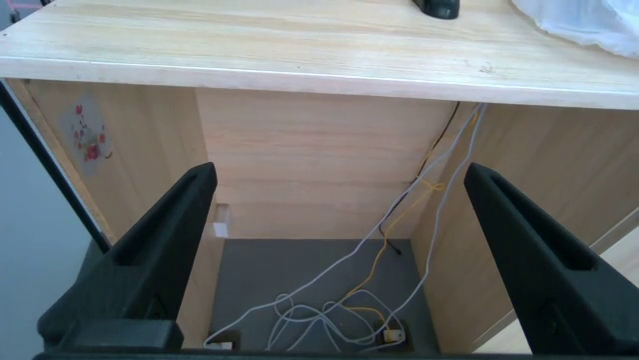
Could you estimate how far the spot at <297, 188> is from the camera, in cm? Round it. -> I'd estimate 108cm.
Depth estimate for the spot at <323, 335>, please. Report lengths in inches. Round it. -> It's roughly 42in from the lens.
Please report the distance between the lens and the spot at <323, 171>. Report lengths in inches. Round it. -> That's 41in.
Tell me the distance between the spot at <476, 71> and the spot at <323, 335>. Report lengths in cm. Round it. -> Looks like 96cm.
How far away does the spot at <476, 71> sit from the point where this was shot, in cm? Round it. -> Roughly 32cm.
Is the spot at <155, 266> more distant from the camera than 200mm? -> No
